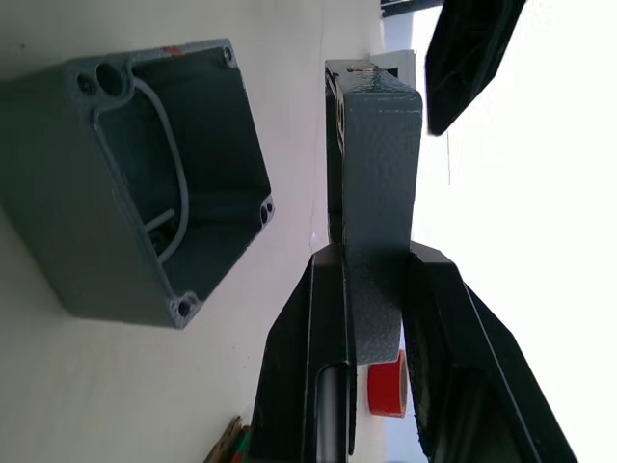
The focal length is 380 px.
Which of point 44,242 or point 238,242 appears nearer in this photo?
point 44,242

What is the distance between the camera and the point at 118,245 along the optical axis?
100 mm

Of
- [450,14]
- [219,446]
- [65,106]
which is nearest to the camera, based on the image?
[65,106]

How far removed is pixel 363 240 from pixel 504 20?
0.100m

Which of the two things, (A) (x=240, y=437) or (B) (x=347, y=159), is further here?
(A) (x=240, y=437)

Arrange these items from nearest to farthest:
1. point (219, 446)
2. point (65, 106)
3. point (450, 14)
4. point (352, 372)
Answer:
1. point (352, 372)
2. point (65, 106)
3. point (450, 14)
4. point (219, 446)

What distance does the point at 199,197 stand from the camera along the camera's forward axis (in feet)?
0.574

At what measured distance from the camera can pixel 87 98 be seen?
0.088m

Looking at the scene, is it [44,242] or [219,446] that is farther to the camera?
[219,446]

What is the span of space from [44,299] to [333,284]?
0.094 meters

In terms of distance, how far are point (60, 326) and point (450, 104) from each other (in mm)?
158

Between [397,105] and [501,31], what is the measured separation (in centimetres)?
8.4

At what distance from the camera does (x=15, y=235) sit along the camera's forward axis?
107 millimetres

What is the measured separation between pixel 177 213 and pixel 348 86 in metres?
0.108

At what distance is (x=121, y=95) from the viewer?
0.097 m

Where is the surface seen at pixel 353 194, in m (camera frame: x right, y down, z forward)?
(0.010, -0.007, 0.083)

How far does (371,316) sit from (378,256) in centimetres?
1.8

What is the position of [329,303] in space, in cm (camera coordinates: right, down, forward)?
(0.4, 1.4, 7.2)

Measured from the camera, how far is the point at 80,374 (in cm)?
12.6

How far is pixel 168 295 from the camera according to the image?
0.352 feet

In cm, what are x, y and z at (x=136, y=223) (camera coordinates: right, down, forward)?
(-4.4, -0.1, 9.7)

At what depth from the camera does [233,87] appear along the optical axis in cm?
15.1

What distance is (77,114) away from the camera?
0.284 feet
